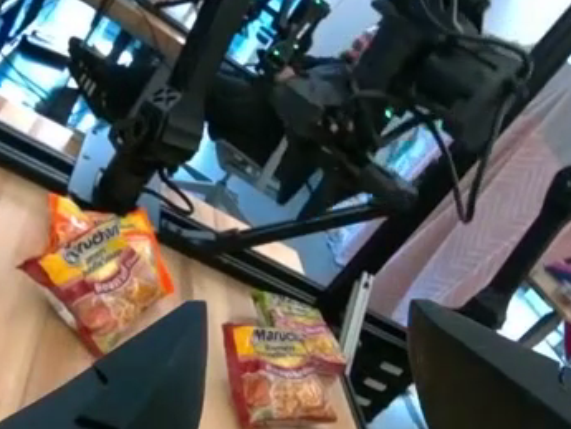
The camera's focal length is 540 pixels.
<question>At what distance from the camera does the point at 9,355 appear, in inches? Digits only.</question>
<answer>17.0</answer>
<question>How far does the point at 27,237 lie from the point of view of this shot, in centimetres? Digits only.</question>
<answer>56.3</answer>
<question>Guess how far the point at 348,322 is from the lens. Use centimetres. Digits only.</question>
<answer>80.7</answer>
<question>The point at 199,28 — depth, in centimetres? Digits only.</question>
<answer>62.0</answer>
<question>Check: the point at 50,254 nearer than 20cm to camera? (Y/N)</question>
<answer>N</answer>
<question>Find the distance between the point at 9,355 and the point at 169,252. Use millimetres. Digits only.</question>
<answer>314</answer>
